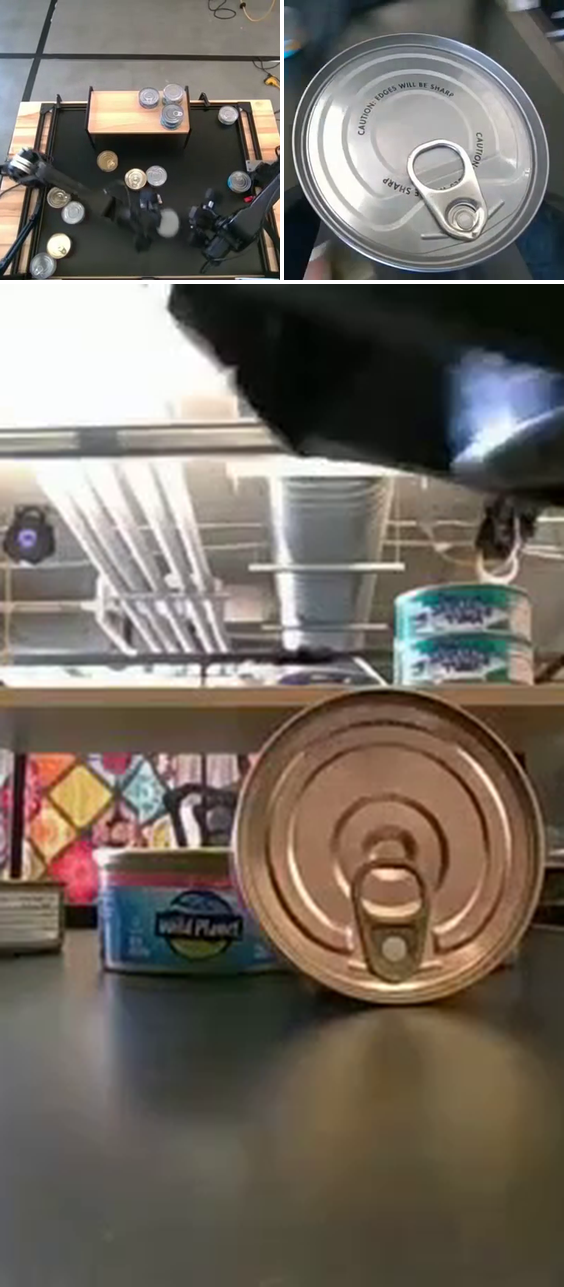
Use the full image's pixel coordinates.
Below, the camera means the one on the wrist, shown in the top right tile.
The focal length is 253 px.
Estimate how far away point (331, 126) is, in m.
0.085
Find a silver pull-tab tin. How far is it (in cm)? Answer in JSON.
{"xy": [421, 150], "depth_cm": 8.1}
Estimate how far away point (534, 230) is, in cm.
8.2
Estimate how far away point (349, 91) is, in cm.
8.8
